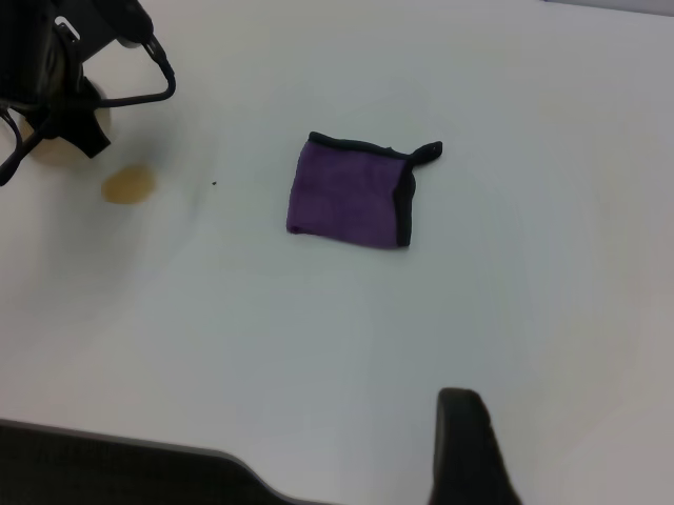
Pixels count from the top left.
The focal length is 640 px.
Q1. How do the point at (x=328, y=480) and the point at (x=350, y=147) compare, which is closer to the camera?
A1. the point at (x=328, y=480)

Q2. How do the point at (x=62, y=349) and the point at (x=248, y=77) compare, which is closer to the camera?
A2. the point at (x=62, y=349)

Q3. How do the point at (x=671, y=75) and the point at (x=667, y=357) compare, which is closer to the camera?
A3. the point at (x=667, y=357)

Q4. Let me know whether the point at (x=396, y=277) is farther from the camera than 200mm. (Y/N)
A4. Y

